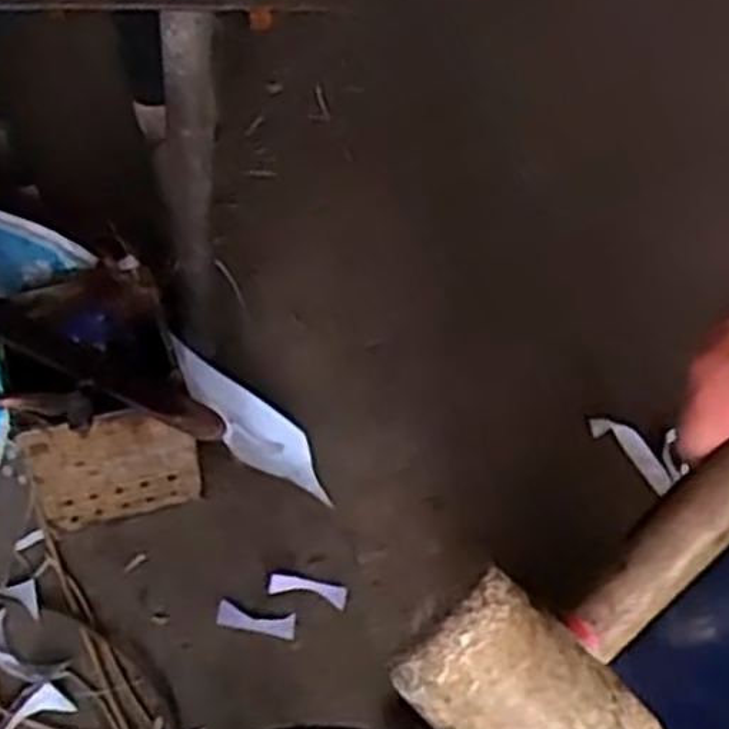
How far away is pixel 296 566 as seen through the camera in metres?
1.25

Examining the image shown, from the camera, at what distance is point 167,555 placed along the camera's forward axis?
4.061 feet

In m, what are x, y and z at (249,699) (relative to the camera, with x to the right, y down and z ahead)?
(-0.127, 0.369, 1.163)

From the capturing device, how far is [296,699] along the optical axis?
45.93 inches

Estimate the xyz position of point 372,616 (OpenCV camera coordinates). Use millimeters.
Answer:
(8, 288, 1223)

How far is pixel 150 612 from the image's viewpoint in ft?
3.98

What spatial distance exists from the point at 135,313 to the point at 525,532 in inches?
20.65

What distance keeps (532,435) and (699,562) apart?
92.2cm

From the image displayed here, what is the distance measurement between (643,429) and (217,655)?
0.60 m

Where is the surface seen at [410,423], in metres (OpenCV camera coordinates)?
(0.058, 0.076, 1.380)

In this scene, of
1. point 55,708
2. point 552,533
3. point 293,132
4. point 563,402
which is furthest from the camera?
point 293,132

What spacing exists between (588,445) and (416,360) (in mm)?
251

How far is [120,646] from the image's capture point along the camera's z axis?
1182 mm

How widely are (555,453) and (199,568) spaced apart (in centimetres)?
46.1

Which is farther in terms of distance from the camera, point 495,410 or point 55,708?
point 495,410

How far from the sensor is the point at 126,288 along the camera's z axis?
1.18m

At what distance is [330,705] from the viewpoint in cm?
116.9

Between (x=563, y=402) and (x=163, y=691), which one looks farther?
(x=563, y=402)

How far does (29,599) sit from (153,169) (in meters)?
0.67

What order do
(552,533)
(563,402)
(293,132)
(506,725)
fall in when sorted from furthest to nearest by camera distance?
(293,132) > (563,402) > (552,533) > (506,725)

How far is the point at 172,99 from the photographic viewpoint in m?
0.97

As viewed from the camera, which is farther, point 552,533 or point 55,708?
point 552,533

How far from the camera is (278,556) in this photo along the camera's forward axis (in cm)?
125.3
